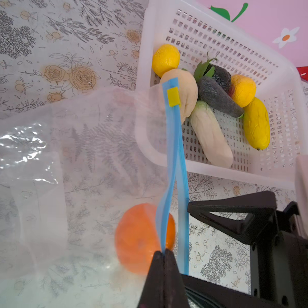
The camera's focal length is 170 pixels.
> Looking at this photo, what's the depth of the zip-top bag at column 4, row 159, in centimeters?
24.0 centimeters
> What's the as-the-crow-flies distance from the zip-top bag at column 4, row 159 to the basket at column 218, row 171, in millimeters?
283 millimeters
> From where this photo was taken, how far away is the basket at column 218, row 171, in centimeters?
22.8 centimeters
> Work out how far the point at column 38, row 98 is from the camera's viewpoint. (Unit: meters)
0.273 meters
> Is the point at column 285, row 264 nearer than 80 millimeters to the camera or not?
no
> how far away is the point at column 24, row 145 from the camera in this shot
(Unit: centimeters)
25.1 centimeters
